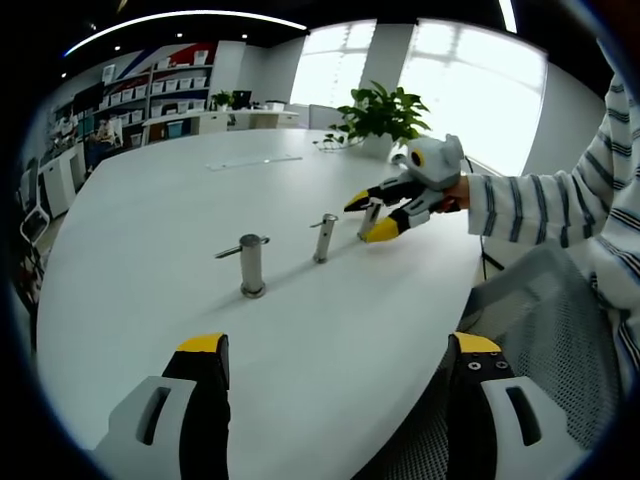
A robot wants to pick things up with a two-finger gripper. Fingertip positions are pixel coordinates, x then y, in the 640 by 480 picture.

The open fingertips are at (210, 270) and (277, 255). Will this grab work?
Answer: Yes

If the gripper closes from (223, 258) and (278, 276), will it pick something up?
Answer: Yes

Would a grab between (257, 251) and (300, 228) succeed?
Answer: No

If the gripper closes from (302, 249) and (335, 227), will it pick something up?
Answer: Yes

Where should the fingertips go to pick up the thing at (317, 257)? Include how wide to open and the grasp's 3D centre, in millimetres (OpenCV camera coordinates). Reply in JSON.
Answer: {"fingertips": [[300, 233], [345, 244]], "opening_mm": 54, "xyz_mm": [-13, -5, 245]}

